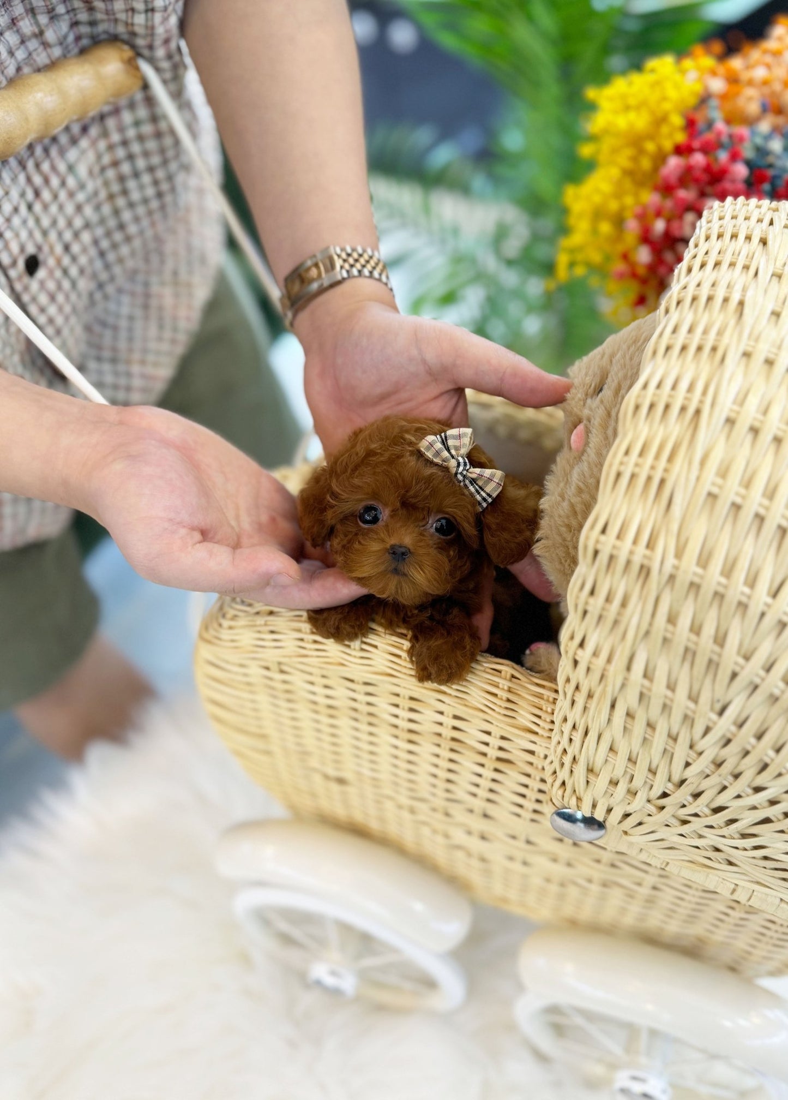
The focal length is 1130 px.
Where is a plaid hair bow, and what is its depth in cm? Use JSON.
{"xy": [461, 464], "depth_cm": 51.6}
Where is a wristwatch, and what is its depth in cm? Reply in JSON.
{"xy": [329, 275], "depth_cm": 64.3}
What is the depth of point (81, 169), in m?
0.656
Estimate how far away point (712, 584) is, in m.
0.406
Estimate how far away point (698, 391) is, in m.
0.416
